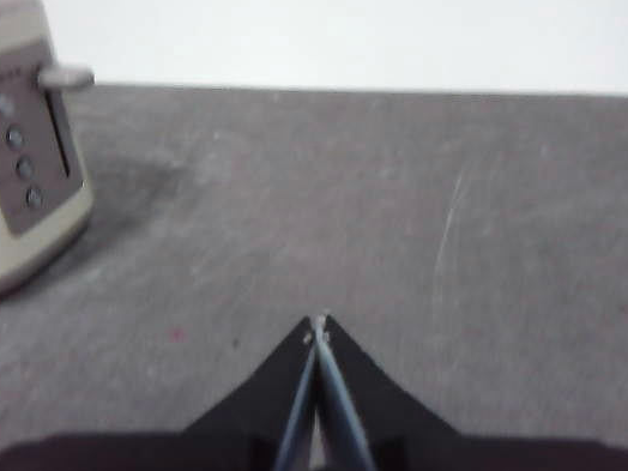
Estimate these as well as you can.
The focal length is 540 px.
Estimate depth: point 146,321. I need it in cm. Round it. Reply in plain English.

About 34 cm.

Which of point 313,70 and point 554,288 is the camera farther from? Reply in plain English.

Probably point 313,70.

depth check: point 95,269 vs point 542,14, which is farther
Reply in plain English.

I think point 542,14.

Let me know the depth of point 174,8. I need it in cm. Round it. Reply in plain English.

The depth is 74 cm.

Distance of point 525,258 relative to point 146,321, in cm? Round it. Reply in plain English.

It's about 26 cm.

Tell me the distance from the camera to point 525,258. I need it in cm. Round it. Reply in plain English.

It's 39 cm away.

